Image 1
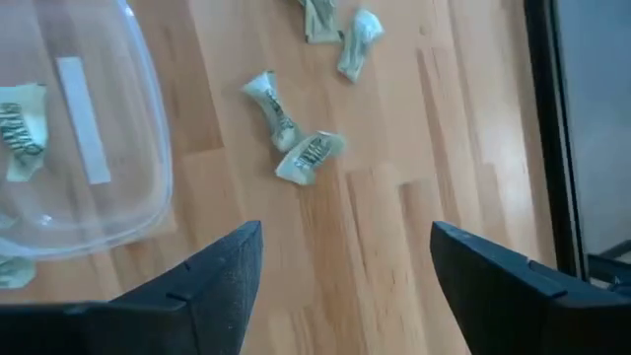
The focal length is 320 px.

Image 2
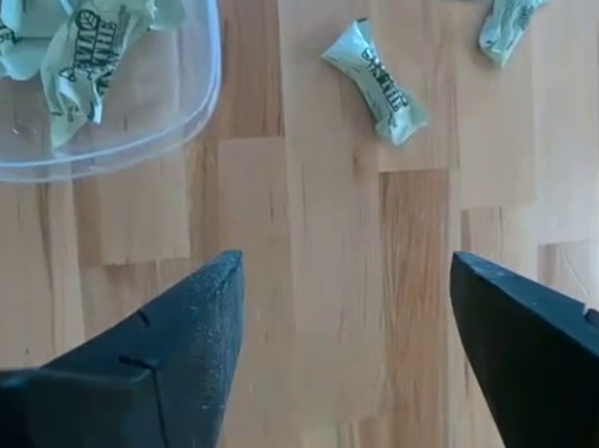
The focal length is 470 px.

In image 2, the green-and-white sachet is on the right.
